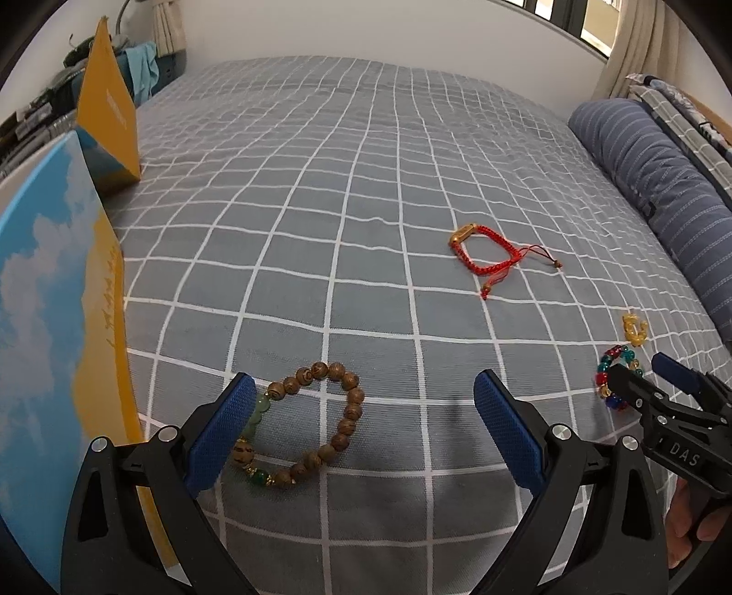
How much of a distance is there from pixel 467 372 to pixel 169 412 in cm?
16.2

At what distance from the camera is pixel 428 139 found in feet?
1.289

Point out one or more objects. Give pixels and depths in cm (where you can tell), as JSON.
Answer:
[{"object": "red cord bracelet", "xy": [485, 248]}, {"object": "grey checked bed sheet", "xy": [367, 183], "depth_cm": 26.4}, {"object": "brown wooden bead bracelet", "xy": [316, 421]}]

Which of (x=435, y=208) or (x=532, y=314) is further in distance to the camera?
(x=435, y=208)

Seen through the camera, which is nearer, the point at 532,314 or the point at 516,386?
the point at 516,386

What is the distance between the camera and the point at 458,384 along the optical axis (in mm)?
139

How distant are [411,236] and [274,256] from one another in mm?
106

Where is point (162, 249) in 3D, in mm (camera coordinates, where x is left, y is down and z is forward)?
(156, -39, 174)

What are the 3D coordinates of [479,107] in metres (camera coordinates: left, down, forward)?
(-0.321, -0.532, 0.596)

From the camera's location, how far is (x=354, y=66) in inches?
25.79

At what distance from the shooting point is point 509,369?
145 mm

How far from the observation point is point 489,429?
0.310ft

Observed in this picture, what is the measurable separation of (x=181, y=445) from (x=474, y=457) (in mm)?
127

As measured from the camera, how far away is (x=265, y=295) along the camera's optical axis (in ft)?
0.526

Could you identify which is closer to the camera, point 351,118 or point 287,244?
point 287,244

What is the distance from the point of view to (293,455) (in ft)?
0.360

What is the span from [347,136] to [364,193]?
0.176 m

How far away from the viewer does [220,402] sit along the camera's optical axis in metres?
0.082
